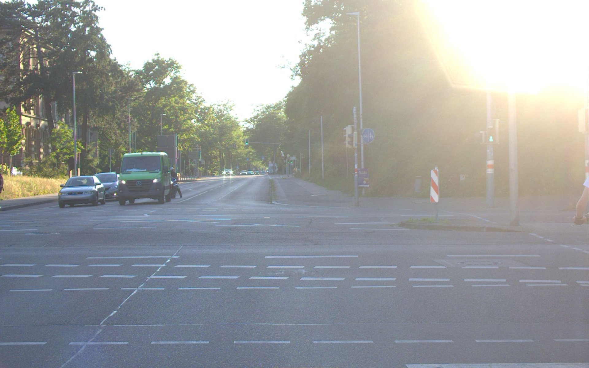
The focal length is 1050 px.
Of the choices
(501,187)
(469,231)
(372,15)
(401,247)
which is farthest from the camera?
(372,15)

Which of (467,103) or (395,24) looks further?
(395,24)

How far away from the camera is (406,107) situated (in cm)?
4979

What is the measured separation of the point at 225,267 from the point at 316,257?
6.99ft

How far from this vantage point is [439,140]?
154 feet

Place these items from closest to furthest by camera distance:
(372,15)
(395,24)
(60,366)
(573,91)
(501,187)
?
(60,366) < (573,91) < (501,187) < (395,24) < (372,15)

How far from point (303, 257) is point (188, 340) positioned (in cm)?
832

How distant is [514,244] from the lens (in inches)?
776

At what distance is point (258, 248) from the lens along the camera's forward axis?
19430 millimetres

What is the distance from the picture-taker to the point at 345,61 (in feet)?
184

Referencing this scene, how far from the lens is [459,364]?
810 centimetres

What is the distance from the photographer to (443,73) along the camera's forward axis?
43.9 metres

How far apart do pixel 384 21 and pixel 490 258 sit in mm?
31626

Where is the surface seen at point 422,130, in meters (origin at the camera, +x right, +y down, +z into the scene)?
(5.79, -2.22, 46.92)

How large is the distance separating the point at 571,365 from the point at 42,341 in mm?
4509

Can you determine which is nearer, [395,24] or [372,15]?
[395,24]

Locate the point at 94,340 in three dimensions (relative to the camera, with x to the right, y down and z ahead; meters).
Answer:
(-1.75, 1.40, 9.26)

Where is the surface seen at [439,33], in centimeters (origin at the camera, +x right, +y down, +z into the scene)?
(676, -671, 4834)

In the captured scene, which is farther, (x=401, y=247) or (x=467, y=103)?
(x=467, y=103)

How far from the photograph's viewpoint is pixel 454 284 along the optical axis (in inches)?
532

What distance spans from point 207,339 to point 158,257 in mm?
8390

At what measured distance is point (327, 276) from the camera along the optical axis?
47.4 feet

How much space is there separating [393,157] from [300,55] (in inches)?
353
